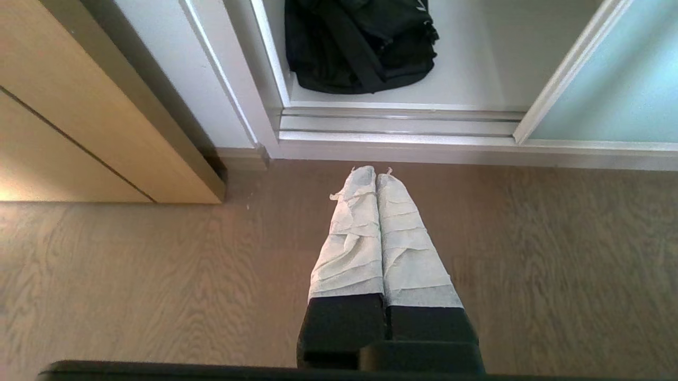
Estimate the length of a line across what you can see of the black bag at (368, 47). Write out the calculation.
Physical size ≈ 33.5 cm
Edges: (286, 47), (432, 47)
Size in pixels = 432 - 286 = 146 px
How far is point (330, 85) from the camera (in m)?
0.73
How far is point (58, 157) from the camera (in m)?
0.59
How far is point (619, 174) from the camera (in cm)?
78.8
